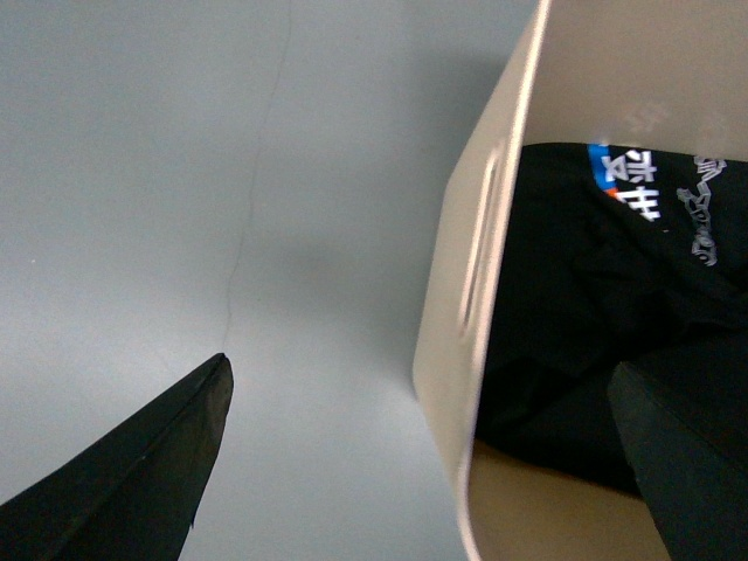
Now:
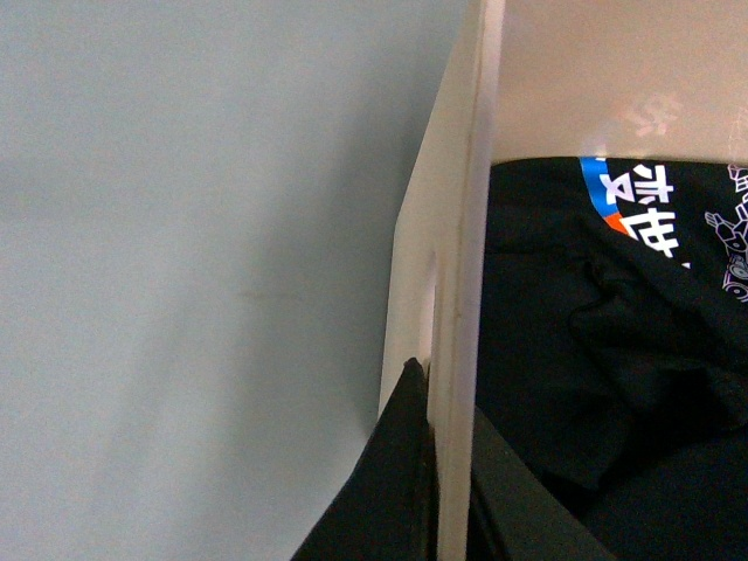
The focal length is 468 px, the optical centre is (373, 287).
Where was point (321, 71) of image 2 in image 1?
[384, 27]
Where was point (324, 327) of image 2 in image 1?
[377, 247]
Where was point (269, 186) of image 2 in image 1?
[334, 124]
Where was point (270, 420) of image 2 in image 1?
[328, 322]
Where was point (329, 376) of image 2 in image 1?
[379, 289]
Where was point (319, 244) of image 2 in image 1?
[376, 177]
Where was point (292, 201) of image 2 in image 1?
[354, 138]
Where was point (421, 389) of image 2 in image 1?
on the gripper
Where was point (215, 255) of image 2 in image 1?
[286, 181]
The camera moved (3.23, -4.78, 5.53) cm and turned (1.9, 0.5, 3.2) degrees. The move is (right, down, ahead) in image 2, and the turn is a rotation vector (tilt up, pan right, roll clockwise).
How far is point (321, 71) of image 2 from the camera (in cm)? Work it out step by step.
Match in image 1: (384, 27)
Lens distortion: small
With the camera's turn undone = (384, 27) rotated by (-1.9, -0.5, -3.2) degrees = (366, 47)
Shift in x = 366 - 321 = 45 px
Pixels from centre = 366 - 373 = -7 px
Depth = (focal length · move right - pixels from centre · move ahead) / shift = (468 · 3.23 - (-7) · 5.53) / 45 = (1511.64 - (-38.71)) / 45 = 1550.35 / 45 = 34.5 cm
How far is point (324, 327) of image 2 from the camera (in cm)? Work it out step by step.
Match in image 1: (377, 247)
Lens distortion: small
With the camera's turn undone = (377, 247) rotated by (-1.9, -0.5, -3.2) degrees = (371, 263)
Shift in y = 263 - 327 = -64 px
Pixels from centre = 263 - 287 = -24 px
Depth = (focal length · move down - pixels from centre · move ahead) / shift = (468 · (-4.78) - (-24) · 5.53) / (-64) = (-2237.04 - (-132.72)) / (-64) = -2104.32 / (-64) = 32.9 cm
